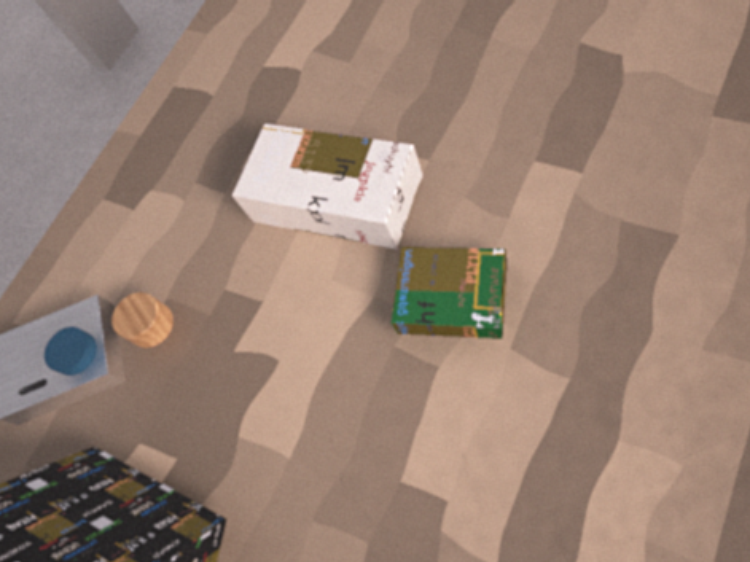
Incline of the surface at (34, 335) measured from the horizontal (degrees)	0
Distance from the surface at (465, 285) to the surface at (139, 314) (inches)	9.4
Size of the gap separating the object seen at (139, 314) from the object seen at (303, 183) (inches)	3.7
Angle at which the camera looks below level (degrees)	62
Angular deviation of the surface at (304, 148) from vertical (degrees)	90
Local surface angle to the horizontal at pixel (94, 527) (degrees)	59
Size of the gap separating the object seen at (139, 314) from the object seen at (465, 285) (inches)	6.9
